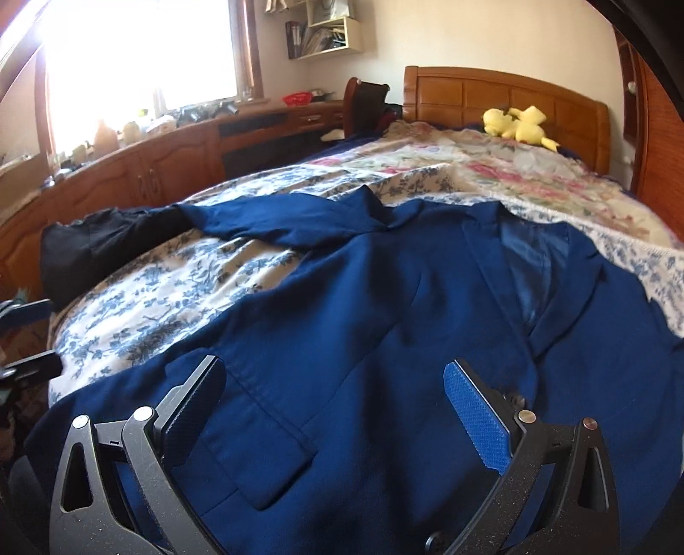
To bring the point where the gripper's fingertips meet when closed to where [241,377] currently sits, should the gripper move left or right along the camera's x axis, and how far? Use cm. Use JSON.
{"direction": "left", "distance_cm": 6.5}

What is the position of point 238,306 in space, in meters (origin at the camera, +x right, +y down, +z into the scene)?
(-0.082, 0.020, 0.212)

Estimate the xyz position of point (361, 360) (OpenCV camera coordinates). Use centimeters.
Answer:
(1.7, 5.0, 16.4)

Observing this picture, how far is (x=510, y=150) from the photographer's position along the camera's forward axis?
0.970 meters

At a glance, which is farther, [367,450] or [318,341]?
[318,341]

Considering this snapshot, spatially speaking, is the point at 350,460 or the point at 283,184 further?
the point at 283,184

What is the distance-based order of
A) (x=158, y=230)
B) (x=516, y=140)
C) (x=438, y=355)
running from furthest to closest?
1. (x=516, y=140)
2. (x=158, y=230)
3. (x=438, y=355)

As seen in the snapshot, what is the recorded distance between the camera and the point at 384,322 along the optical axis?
0.636 ft

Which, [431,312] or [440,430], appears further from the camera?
[431,312]

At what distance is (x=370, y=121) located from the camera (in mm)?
1227

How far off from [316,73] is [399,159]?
5.550 feet

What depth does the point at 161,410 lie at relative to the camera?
2.62 inches

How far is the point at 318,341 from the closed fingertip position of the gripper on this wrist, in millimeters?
58

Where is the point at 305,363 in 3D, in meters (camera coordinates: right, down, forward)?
(-0.020, 0.054, 0.171)

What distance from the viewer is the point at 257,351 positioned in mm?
185

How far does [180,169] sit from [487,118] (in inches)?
62.71

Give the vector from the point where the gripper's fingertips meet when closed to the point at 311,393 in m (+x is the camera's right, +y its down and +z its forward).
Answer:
(-0.015, 0.030, 0.020)

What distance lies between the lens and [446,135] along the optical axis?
3.792ft

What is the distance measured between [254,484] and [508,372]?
178 mm

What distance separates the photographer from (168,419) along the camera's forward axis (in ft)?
0.206

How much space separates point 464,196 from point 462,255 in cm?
25.2

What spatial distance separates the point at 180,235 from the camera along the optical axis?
0.398 meters

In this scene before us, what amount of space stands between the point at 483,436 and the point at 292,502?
0.296 ft

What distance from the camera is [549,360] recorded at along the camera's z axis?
0.502 feet

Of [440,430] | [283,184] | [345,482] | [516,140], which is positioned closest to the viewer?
[345,482]

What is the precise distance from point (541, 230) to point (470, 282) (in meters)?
0.218

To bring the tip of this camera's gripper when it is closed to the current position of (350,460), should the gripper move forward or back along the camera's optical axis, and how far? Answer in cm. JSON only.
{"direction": "back", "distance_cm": 2.3}
